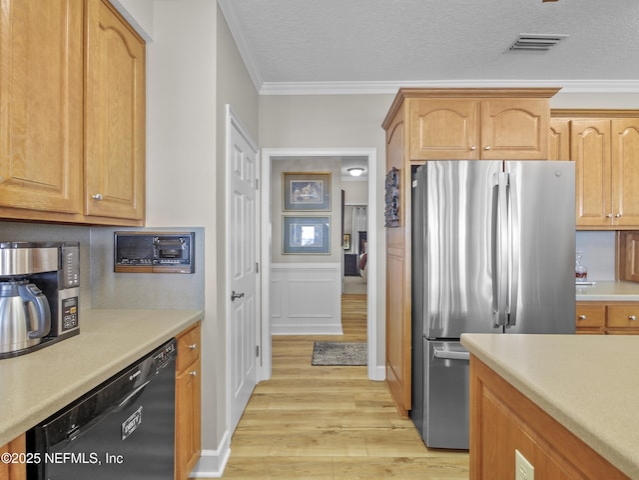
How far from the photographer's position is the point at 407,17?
229 centimetres

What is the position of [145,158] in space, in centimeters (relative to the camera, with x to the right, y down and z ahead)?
(-92, -43, 196)

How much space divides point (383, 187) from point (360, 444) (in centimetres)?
200

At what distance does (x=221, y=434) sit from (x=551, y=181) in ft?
7.85

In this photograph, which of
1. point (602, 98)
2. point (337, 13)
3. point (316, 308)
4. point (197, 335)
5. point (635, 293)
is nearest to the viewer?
point (197, 335)

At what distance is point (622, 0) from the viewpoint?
6.94 feet

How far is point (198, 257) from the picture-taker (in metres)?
1.93

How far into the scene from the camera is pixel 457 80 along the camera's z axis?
3207mm

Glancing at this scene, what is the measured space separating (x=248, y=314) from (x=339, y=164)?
8.71 feet

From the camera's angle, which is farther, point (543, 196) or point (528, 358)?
point (543, 196)

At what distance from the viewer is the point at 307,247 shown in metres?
4.79

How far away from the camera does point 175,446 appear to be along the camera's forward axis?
1.62 metres

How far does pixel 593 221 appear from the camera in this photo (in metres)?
2.97

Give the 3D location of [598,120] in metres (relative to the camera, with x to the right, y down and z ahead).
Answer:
(2.24, -0.96, 2.98)

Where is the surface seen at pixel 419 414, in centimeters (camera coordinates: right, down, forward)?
(64, 111, 236)

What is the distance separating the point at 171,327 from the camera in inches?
62.3

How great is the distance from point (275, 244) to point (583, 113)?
135 inches

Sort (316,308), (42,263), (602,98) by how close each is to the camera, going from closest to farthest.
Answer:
(42,263) → (602,98) → (316,308)

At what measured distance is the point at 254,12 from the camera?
7.39 ft

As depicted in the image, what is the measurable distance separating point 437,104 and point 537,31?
2.66ft

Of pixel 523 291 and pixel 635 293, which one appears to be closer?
pixel 523 291

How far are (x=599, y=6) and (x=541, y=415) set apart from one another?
8.18 feet

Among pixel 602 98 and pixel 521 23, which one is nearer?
pixel 521 23
